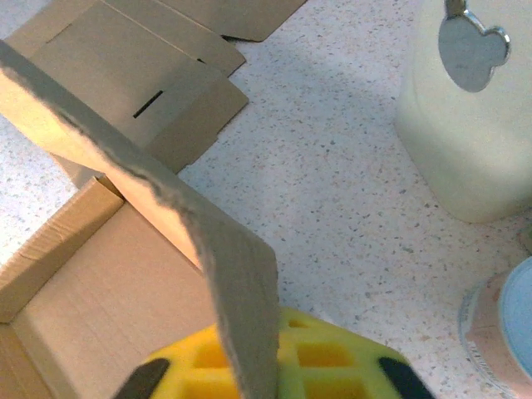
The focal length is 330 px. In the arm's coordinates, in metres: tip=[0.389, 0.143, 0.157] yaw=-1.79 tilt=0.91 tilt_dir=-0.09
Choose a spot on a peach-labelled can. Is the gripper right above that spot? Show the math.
Peach-labelled can: at (495, 312)
Where the gripper would land: (272, 323)
Gap right in the image: about 0.099 m
Gap up in the image: about 0.011 m
Image right, in the arm's axes = (cos(yaw), sin(yaw)) = (cos(-1.79), sin(-1.79)) = (-0.217, -0.976)
Image up, in the arm's axes = (-sin(yaw), cos(yaw)) = (0.976, -0.217)
Move = gap right * image right + gap up * image up = 0.099 * (-0.217, -0.976) + 0.011 * (0.976, -0.217) = (-0.011, -0.099) m
Target = tip + move = (0.389, 0.143) + (-0.011, -0.099) = (0.378, 0.044) m
Distance to move = sqrt((-0.011)^2 + (-0.099)^2) = 0.100 m
Lined up (within 0.02 m)? 0.100 >= 0.02, so no
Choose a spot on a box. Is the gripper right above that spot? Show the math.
Box: at (139, 263)
Where the gripper would land: (272, 323)
Gap right in the image: about -0.131 m
Gap up in the image: about 0.059 m
Image right, in the arm's axes = (cos(yaw), sin(yaw)) = (cos(-1.79), sin(-1.79)) = (-0.217, -0.976)
Image up, in the arm's axes = (-sin(yaw), cos(yaw)) = (0.976, -0.217)
Move = gap right * image right + gap up * image up = -0.131 * (-0.217, -0.976) + 0.059 * (0.976, -0.217) = (0.086, 0.115) m
Target = tip + move = (0.389, 0.143) + (0.086, 0.115) = (0.475, 0.258) m
Distance to move = sqrt(0.086^2 + 0.115^2) = 0.144 m
Lined up (within 0.02 m)? 0.144 >= 0.02, so no
